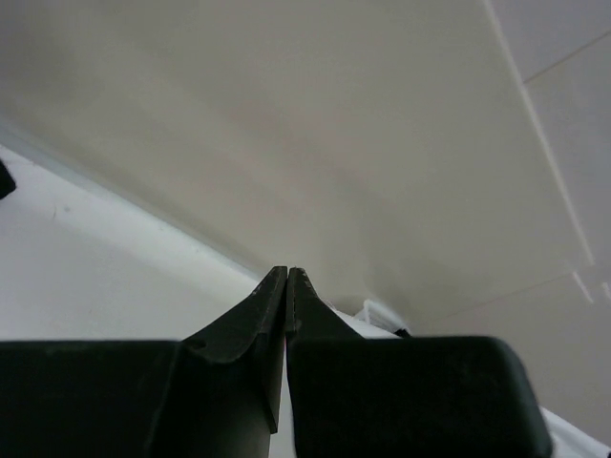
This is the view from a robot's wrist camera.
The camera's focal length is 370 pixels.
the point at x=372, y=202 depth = 61.8 cm.
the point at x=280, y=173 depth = 56.2 cm.
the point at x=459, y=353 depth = 3.3 cm.
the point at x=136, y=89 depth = 45.1 cm.
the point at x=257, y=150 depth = 52.8 cm.
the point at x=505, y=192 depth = 61.1 cm.
